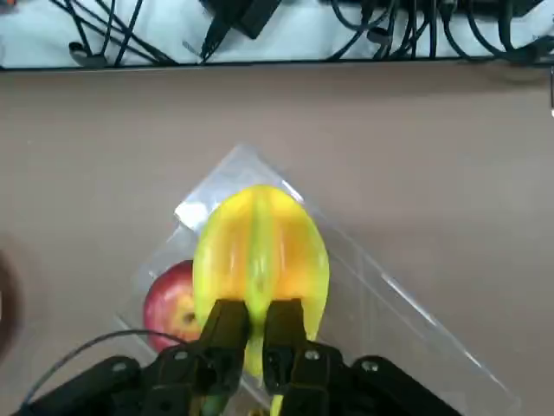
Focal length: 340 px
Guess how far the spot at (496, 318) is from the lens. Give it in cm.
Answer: 39 centimetres
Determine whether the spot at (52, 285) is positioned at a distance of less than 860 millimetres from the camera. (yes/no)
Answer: yes
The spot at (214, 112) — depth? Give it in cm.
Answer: 39 centimetres
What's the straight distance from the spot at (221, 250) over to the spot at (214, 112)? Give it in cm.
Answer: 28 centimetres
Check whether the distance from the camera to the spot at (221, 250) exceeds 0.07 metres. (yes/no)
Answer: yes
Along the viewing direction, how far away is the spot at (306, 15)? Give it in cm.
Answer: 39 centimetres
